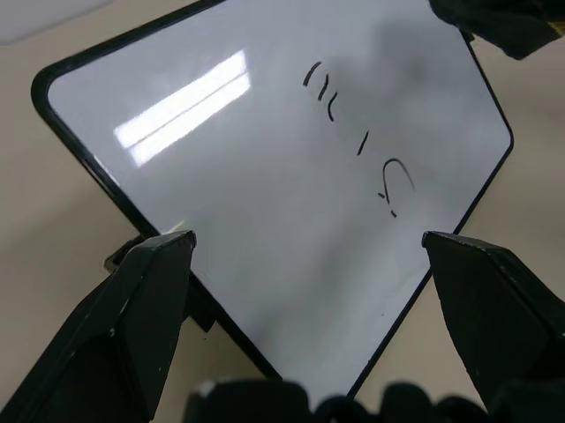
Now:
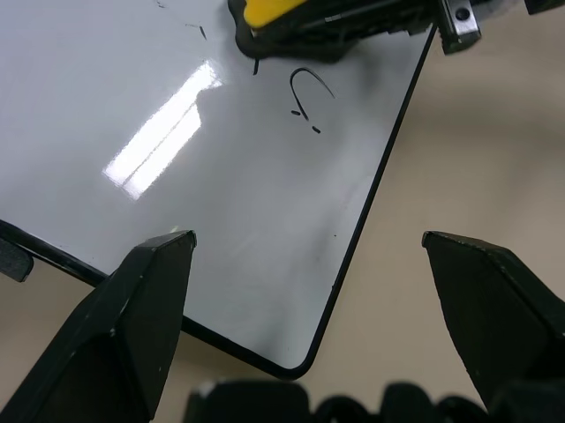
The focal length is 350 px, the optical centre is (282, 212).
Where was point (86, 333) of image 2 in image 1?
on the gripper
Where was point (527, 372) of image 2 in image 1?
on the gripper
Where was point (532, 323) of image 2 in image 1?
on the gripper
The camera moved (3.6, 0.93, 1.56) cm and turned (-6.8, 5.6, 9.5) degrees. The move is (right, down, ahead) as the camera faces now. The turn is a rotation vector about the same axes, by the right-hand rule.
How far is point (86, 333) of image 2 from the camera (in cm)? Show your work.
Match in image 1: it moves with the camera, so can't triangulate
Depth by eye ≈ 5.7 cm
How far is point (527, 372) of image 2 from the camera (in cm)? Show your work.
Match in image 1: it moves with the camera, so can't triangulate
Depth by eye ≈ 6.3 cm
